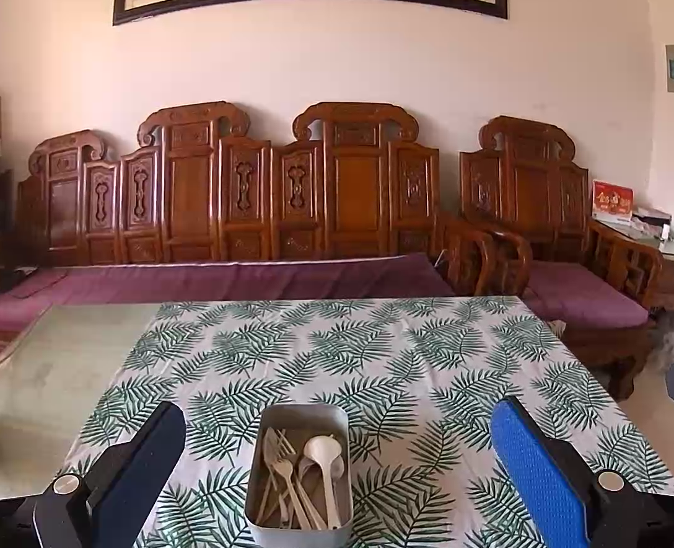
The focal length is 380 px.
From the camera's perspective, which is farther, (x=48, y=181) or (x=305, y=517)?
(x=48, y=181)

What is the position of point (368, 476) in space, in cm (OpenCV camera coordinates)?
(4.3, 27.1, 46.0)

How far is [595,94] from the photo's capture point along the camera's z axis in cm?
145.5

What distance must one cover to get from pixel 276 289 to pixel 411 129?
33.88 inches

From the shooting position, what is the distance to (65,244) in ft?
4.977

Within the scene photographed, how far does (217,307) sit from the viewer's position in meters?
0.915

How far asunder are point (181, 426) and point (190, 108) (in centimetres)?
164.1

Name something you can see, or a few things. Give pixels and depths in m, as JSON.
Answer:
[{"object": "fork", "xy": [285, 470], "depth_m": 0.441}, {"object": "rectangular metal tin", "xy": [299, 531], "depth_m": 0.330}, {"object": "white spoon", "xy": [324, 457], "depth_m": 0.463}, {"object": "carved wooden sofa", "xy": [240, 209], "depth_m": 1.534}, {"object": "tabletop", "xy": [401, 357], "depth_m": 0.724}]

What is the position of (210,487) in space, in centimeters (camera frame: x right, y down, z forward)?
(-17.0, 28.2, 43.1)

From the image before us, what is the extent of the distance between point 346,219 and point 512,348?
3.132 ft

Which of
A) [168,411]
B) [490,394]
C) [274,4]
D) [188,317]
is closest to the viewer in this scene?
[168,411]

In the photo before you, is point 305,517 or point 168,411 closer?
point 168,411

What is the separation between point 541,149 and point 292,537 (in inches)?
69.82

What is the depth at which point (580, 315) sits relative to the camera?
106.9 cm

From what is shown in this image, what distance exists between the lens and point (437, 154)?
1.526m

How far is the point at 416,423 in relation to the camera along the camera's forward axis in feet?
1.821

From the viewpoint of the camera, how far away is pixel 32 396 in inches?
21.51

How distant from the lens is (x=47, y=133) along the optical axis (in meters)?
1.428
